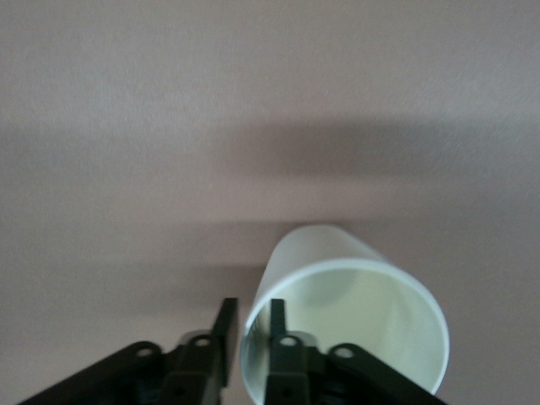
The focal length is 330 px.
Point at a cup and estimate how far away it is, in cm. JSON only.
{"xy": [346, 295], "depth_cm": 19.0}
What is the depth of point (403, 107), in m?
0.178
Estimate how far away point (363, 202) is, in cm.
19.0
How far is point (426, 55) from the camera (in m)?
0.172
